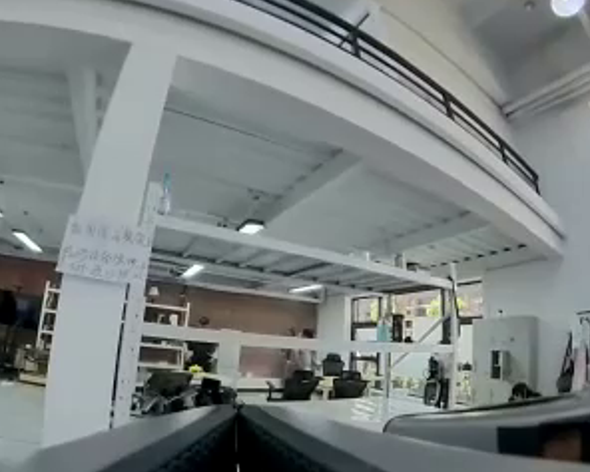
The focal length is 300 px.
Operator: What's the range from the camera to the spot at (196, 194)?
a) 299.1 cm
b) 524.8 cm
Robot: a)
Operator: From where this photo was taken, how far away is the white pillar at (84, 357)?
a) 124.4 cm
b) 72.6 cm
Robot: b)
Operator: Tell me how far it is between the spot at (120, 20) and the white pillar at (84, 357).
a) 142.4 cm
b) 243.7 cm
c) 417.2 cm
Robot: a)
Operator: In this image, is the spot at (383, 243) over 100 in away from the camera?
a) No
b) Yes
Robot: b)
